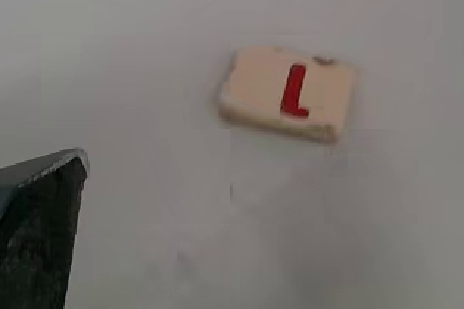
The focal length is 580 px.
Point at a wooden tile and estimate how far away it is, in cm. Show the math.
Pixel: (280, 90)
Endpoints: (229, 78), (348, 106)
Span in the image = √((348 − 229)² + (106 − 78)²) = 122 px
Real span ≈ 3.5 cm
Distance from the camera = focal length × real span ÷ span in the image = 580 × 3.5 ÷ 122 = 16.6 cm
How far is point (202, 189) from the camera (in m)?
0.148
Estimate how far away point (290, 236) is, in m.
0.140
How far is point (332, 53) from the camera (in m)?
0.177
